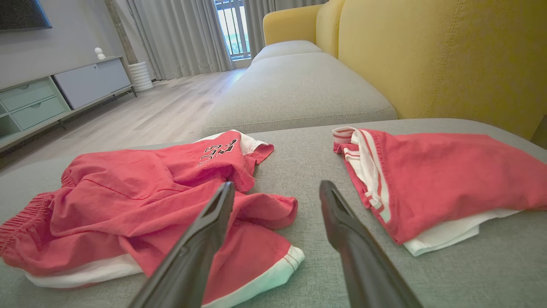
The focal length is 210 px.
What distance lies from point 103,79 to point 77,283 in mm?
2795

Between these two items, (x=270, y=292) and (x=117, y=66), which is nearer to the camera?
(x=270, y=292)

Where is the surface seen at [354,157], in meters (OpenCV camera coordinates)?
(0.093, -0.016, 0.243)

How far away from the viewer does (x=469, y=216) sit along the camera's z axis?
0.572 feet

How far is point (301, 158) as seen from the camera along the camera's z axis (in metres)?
0.29

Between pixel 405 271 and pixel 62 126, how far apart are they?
2.80 meters

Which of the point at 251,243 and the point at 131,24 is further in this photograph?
the point at 131,24

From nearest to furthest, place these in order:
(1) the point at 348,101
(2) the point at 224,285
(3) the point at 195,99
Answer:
(2) the point at 224,285, (1) the point at 348,101, (3) the point at 195,99

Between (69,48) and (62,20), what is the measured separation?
0.938ft

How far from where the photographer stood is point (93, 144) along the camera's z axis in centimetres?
151.8

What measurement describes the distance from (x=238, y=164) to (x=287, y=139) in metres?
0.16

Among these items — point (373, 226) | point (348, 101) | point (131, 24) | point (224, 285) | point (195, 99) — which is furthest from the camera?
point (131, 24)

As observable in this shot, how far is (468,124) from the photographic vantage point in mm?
370

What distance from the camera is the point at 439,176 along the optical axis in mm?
200

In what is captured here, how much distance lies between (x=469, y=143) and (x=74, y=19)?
351.7 centimetres

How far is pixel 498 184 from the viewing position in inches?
7.19

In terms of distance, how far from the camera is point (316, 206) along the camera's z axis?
215 millimetres

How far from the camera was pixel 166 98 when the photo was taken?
2.39 metres

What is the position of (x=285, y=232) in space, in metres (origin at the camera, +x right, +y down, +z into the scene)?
(0.010, 0.057, 0.193)

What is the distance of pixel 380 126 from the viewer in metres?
0.38

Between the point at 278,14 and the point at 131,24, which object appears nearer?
the point at 278,14

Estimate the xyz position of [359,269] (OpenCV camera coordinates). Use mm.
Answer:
(27, 31, 66)
